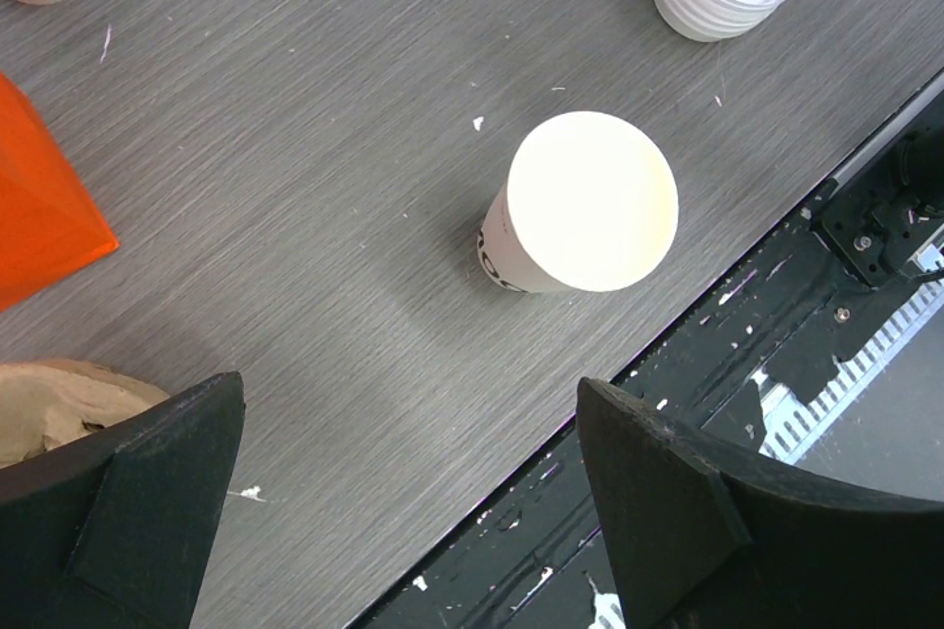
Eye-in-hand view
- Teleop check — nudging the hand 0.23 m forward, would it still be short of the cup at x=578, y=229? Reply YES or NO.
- NO
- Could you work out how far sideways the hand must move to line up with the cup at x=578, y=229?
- Should be 79 mm to the right.
